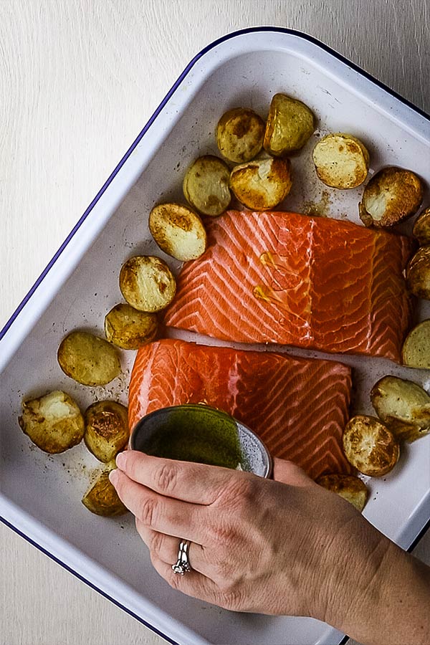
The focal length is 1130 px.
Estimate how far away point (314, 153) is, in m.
0.70
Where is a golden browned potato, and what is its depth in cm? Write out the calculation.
Position in the image: (52, 421)
Endpoints: (22, 405), (81, 438)
Size in pixels = sqrt((81 - 22)^2 + (438 - 405)^2) = 68 px
True size ≈ 4.2 cm
Distance from the camera = focal length * true size / size in pixels = 1130 * 4.2 / 68 = 69.8 cm
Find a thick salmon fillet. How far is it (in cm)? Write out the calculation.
Position in the image: (298, 284)
Endpoints: (180, 277), (410, 297)
Size in pixels = sqrt((410 - 180)^2 + (297 - 277)^2) = 231 px
True size ≈ 14.5 cm
Distance from the camera = focal length * true size / size in pixels = 1130 * 14.5 / 231 = 70.9 cm
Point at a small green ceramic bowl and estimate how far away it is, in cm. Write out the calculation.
Position in the image: (201, 438)
Endpoints: (135, 425), (269, 454)
Size in pixels = sqrt((269 - 135)^2 + (454 - 425)^2) = 137 px
True size ≈ 7.7 cm
Distance from the camera = focal length * true size / size in pixels = 1130 * 7.7 / 137 = 63.5 cm
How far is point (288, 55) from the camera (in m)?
0.68
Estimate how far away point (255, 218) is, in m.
0.71
